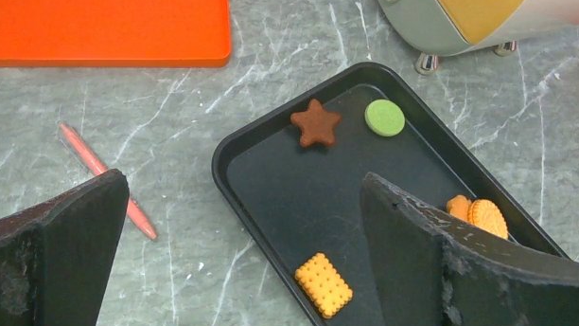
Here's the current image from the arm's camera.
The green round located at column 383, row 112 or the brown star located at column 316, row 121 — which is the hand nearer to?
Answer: closer: the brown star
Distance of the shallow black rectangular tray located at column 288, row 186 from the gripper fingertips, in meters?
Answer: Around 0.258 m to the shallow black rectangular tray located at column 288, row 186.
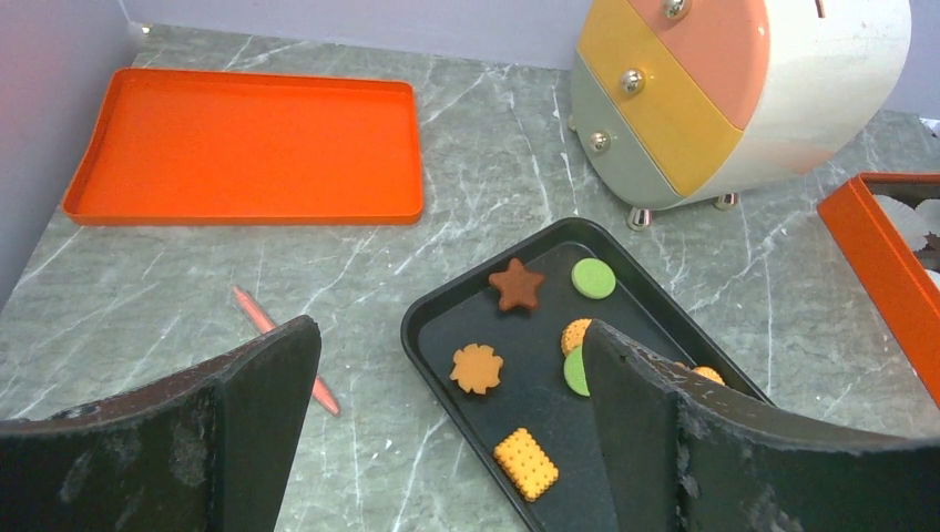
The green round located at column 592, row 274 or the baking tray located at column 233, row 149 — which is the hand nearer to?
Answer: closer: the green round
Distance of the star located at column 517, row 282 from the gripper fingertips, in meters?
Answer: Around 0.300 m to the star located at column 517, row 282.
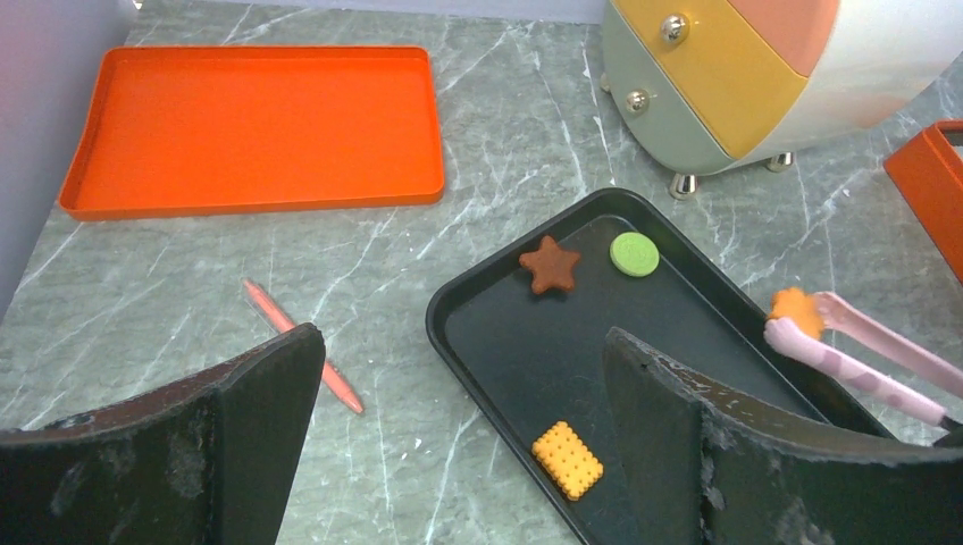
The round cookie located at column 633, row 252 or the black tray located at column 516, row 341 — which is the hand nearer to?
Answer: closer: the black tray
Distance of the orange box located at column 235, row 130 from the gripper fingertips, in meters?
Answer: Around 0.425 m to the orange box located at column 235, row 130.
